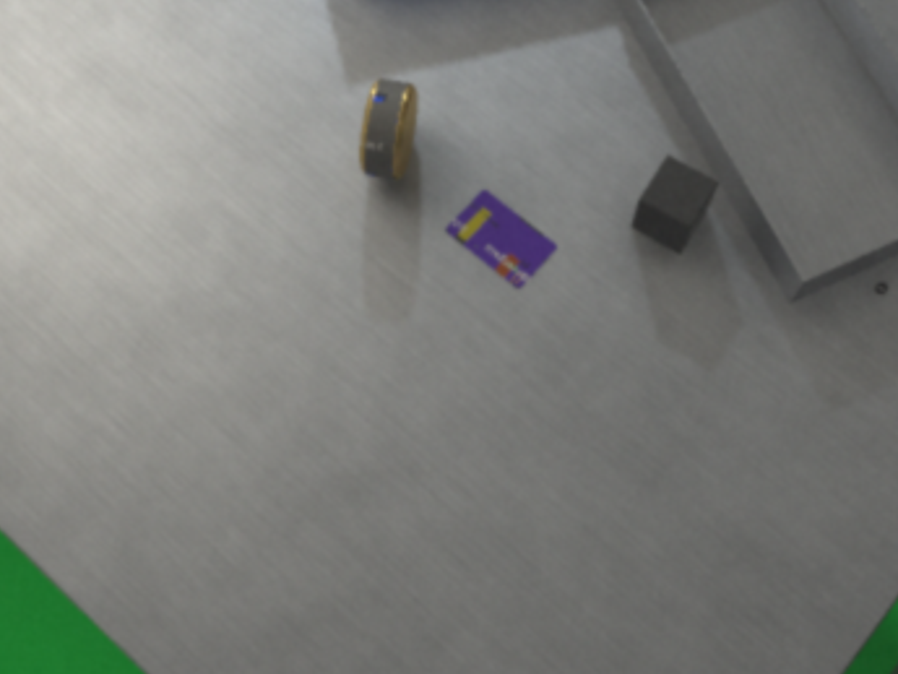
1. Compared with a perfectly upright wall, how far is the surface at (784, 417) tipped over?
90 degrees
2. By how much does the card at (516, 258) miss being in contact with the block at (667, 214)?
6.7 cm
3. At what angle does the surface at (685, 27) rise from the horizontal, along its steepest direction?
0 degrees
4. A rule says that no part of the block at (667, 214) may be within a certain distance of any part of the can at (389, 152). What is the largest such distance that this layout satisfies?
20.3 cm
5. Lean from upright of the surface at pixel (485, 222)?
90 degrees
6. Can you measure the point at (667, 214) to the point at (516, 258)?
13.8 cm
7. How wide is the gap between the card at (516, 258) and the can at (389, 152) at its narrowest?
5.8 cm
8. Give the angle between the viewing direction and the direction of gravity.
19 degrees
